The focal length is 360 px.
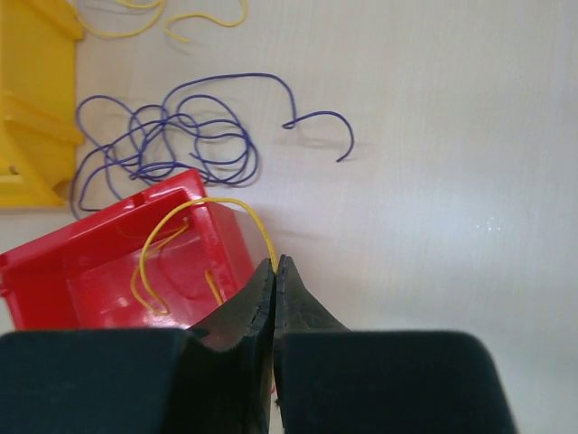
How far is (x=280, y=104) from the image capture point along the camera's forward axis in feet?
0.861

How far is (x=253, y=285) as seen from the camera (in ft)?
0.358

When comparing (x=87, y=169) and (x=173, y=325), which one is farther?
(x=87, y=169)

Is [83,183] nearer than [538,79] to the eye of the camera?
No

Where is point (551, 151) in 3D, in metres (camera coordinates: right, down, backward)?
(0.172, -0.045, -0.233)

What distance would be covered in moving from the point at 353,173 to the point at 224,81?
0.120m

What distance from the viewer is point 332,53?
0.852 ft

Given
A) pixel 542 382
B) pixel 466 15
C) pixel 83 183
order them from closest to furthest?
1. pixel 542 382
2. pixel 466 15
3. pixel 83 183

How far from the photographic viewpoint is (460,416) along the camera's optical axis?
0.095ft

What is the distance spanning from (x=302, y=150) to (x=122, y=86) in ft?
0.513

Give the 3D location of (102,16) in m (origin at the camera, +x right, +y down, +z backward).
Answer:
(-0.155, -0.167, -0.290)

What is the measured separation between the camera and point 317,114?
258mm

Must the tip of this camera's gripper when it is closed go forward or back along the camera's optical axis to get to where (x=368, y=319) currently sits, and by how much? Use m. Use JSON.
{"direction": "forward", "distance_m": 0.092}

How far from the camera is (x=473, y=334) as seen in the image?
0.231 metres

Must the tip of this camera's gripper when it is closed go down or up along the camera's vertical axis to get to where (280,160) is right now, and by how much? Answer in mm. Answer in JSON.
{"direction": "up", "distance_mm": 62}

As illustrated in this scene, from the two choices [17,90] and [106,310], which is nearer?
[17,90]

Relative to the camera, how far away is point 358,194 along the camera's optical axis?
24.9cm

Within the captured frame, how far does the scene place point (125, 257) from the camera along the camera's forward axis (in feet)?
0.864

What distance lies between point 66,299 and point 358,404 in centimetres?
29.3

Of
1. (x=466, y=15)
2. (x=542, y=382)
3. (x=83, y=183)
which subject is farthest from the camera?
(x=83, y=183)

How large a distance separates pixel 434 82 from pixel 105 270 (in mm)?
275

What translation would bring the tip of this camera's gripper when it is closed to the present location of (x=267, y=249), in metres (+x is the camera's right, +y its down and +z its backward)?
(-0.011, 0.002, -0.104)

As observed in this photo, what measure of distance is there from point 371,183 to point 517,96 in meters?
0.114

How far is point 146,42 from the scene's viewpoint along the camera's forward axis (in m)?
0.283

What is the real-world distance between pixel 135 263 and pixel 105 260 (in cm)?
2.1

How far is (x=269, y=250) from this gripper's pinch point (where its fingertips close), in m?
0.104

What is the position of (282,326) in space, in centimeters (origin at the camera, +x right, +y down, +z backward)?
(-0.2, 2.4, -7.8)
